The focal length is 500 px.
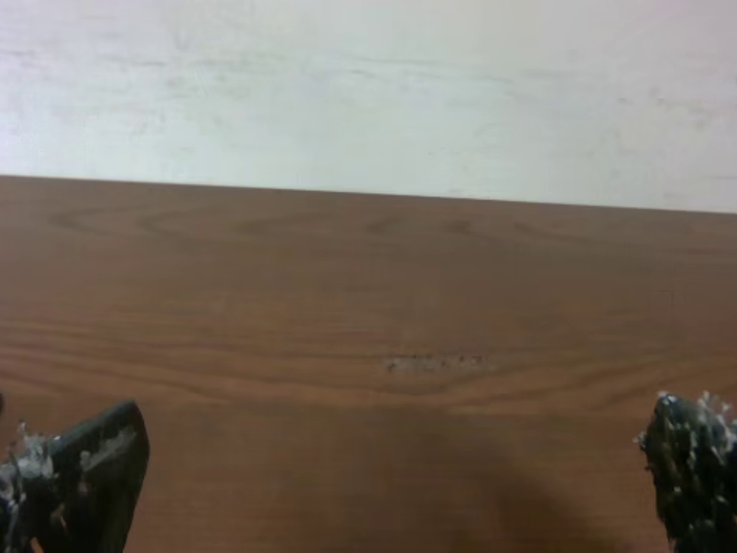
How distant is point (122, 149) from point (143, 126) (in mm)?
42

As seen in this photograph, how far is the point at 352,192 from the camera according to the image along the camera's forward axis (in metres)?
0.621

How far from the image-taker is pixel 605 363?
0.368 metres

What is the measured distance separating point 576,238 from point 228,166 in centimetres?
41.5

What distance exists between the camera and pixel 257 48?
53.8cm

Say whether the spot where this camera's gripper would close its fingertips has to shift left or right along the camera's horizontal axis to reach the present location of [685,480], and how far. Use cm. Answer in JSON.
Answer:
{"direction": "right", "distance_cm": 5.0}

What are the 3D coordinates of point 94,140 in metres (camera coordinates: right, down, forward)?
(-0.323, -0.161, 0.596)

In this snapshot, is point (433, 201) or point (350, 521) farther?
point (433, 201)

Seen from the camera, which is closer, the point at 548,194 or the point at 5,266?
the point at 5,266

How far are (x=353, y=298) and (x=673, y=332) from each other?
26.9 cm

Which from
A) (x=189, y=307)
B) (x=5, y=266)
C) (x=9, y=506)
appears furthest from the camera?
(x=5, y=266)

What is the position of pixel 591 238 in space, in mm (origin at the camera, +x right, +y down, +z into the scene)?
(247, -42, 540)

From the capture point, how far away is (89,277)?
0.443 m

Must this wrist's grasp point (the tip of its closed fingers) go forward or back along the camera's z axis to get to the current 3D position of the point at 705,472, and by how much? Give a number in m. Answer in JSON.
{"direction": "back", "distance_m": 0.019}

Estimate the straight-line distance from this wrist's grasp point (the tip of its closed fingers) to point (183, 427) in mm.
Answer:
249

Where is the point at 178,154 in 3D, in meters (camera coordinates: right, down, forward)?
(-0.226, -0.146, 0.602)

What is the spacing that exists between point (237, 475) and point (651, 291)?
394 mm

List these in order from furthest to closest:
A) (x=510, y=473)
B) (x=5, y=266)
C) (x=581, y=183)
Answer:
(x=581, y=183), (x=5, y=266), (x=510, y=473)

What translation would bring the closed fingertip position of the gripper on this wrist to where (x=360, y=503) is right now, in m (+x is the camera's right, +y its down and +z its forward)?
(-0.008, 0.088, 0.174)

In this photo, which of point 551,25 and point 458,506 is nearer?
point 458,506

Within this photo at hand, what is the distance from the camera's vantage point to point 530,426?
31.6 centimetres

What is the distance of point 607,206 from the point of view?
62.1cm

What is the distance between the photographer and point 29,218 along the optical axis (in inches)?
20.88

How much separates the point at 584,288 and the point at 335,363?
0.250 m

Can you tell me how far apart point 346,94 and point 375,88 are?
0.110ft

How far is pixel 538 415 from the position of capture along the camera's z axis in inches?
12.74

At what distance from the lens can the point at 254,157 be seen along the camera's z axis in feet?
1.975
